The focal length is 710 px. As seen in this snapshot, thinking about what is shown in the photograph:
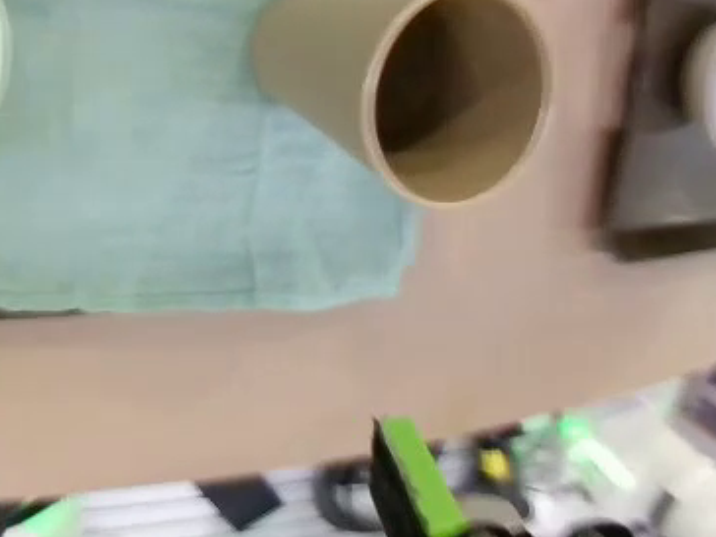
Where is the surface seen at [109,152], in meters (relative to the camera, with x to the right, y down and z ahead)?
(-0.133, -0.062, 0.364)

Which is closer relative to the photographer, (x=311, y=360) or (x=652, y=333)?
(x=311, y=360)

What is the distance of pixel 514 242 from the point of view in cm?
52.9

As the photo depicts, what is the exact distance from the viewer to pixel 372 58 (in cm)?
23.8

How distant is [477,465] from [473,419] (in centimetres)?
28.1

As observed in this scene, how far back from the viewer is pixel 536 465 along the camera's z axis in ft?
2.96

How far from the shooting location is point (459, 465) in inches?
32.66

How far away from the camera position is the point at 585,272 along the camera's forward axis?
0.58 meters

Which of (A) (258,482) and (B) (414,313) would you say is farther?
(A) (258,482)

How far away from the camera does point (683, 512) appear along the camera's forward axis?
2.539 feet

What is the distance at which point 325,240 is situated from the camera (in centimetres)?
43.6

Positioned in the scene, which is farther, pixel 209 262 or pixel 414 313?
pixel 414 313

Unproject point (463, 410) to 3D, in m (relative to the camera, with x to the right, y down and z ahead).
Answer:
(0.088, 0.116, 0.579)

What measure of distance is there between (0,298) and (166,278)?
96 mm

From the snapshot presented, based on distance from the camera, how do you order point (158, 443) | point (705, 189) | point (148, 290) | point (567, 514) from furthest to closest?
point (567, 514) → point (705, 189) → point (158, 443) → point (148, 290)

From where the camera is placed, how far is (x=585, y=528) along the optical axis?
4.55 inches

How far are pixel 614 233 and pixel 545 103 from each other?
1.042ft

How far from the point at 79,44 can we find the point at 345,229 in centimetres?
19.3

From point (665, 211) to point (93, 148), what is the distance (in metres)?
0.47

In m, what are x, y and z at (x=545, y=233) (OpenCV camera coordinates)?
(0.145, -0.025, 0.539)

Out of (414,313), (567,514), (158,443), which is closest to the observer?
(158,443)

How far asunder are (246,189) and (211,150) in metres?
0.03

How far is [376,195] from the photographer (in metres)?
0.44
